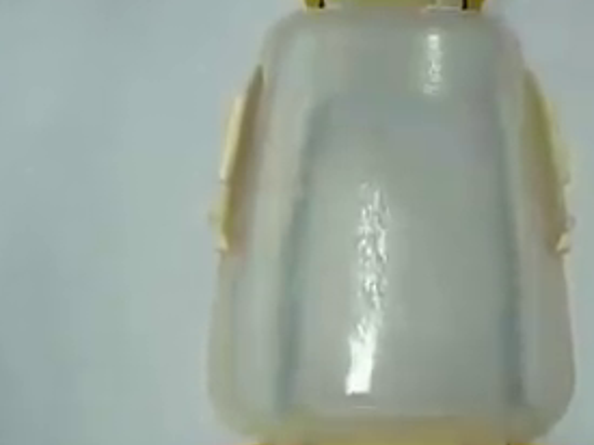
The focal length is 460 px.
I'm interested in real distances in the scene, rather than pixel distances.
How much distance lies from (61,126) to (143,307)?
0.623ft

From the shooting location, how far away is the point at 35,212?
0.972ft

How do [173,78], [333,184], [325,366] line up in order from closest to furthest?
[325,366] < [333,184] < [173,78]

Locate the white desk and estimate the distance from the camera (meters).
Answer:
[35,210], 0.297 meters

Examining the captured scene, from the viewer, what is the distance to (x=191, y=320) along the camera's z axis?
22.9 centimetres

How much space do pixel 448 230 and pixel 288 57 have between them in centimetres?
9.9

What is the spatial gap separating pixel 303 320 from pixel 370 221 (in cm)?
4.5

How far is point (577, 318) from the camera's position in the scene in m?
0.18

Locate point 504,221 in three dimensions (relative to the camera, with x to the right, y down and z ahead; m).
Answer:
(0.080, -0.001, 0.166)

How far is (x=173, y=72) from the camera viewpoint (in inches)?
12.87

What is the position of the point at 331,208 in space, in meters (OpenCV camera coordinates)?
(0.013, -0.005, 0.177)

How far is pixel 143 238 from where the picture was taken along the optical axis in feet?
0.85

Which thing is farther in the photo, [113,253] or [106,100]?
[106,100]

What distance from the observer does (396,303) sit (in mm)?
162

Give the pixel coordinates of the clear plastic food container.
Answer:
(387, 232)

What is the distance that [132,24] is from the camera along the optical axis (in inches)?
15.00

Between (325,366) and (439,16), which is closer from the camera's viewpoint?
(325,366)

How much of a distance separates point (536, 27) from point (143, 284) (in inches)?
12.35

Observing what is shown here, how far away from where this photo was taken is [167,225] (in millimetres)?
260
